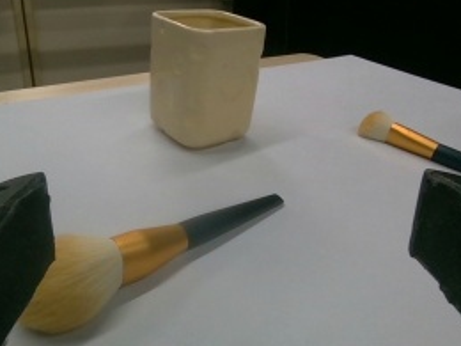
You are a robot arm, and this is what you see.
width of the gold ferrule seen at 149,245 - 0.022 meters
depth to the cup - 0.298 meters
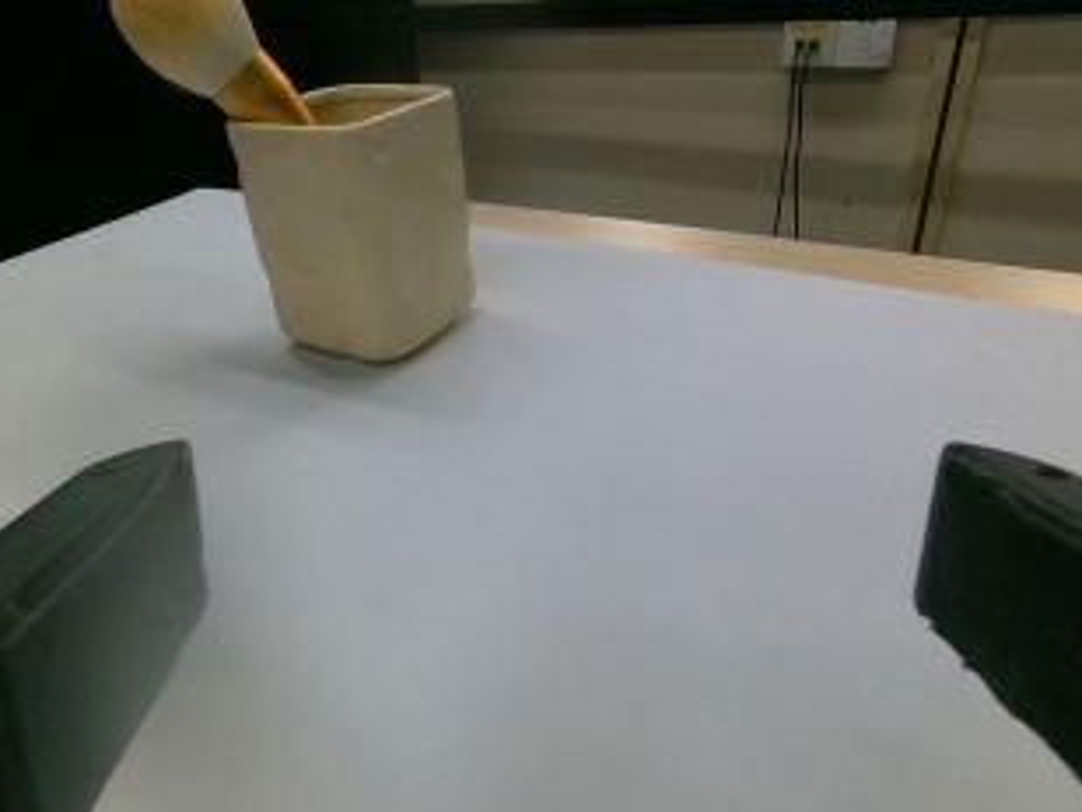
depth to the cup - 0.301 meters
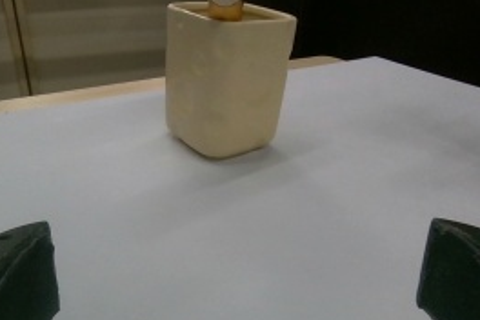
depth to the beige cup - 0.276 meters
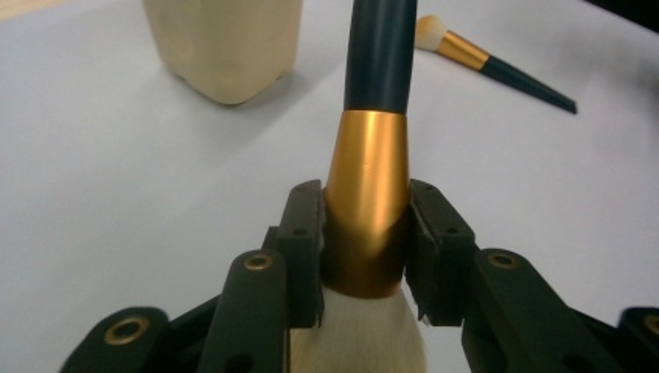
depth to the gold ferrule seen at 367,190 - 0.075 meters
